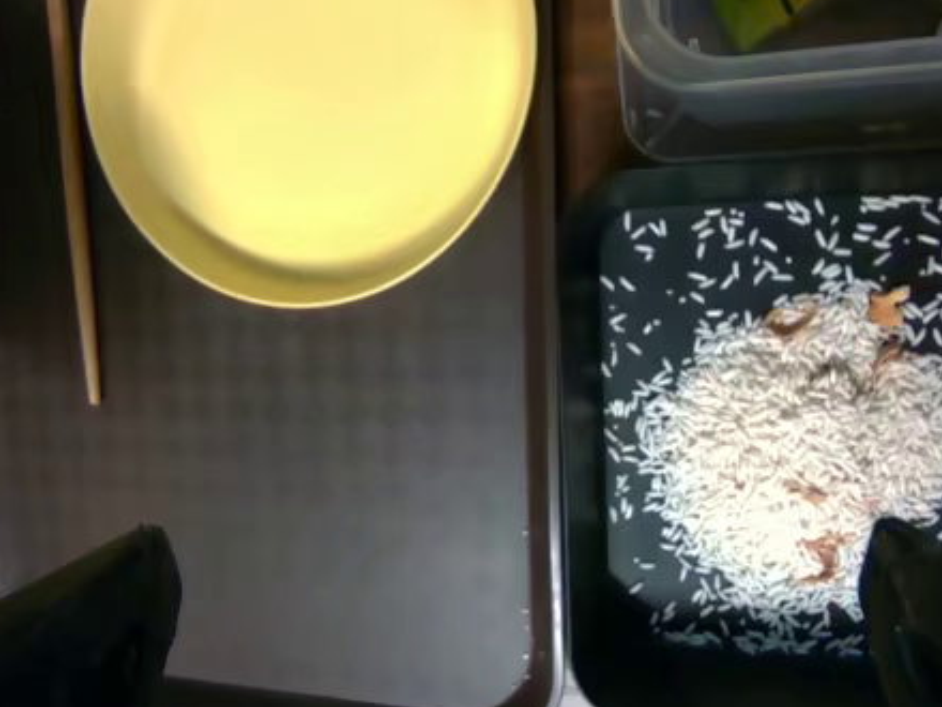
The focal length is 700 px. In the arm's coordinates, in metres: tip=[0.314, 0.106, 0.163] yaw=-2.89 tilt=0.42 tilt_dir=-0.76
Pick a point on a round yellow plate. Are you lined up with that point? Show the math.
Round yellow plate: pixel (309, 76)
Going straight down, the gripper lands at: (612, 392)
Error right in the picture ≈ -0.121 m
Error up in the picture ≈ 0.122 m
Picture right, in the arm's axes = (cos(yaw), sin(yaw)) = (cos(-2.89), sin(-2.89)) = (-0.969, -0.249)
Picture up, in the arm's axes = (-sin(yaw), cos(yaw)) = (0.249, -0.969)
Move = error right · picture right + error up · picture up = -0.121 · (-0.969, -0.249) + 0.122 · (0.249, -0.969) = (0.148, -0.088) m
Target = tip + move = (0.314, 0.106) + (0.148, -0.088) = (0.462, 0.018) m
Distance to move = √(0.148² + (-0.088)²) = 0.172 m
Lined up (within 0.02 m)? 0.172 ≥ 0.02, so no
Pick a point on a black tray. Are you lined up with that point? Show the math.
Black tray: pixel (647, 678)
Going straight down, the gripper lands at: (612, 392)
Error right in the picture ≈ 0.017 m
Error up in the picture ≈ -0.109 m
Picture right, in the arm's axes = (cos(yaw), sin(yaw)) = (cos(-2.89), sin(-2.89)) = (-0.969, -0.249)
Picture up, in the arm's axes = (-sin(yaw), cos(yaw)) = (0.249, -0.969)
Move = error right · picture right + error up · picture up = 0.017 · (-0.969, -0.249) + (-0.109) · (0.249, -0.969) = (-0.044, 0.101) m
Target = tip + move = (0.314, 0.106) + (-0.044, 0.101) = (0.270, 0.207) m
Distance to move = √((-0.044)² + 0.101²) = 0.110 m
Lined up (within 0.02 m)? 0.110 ≥ 0.02, so no
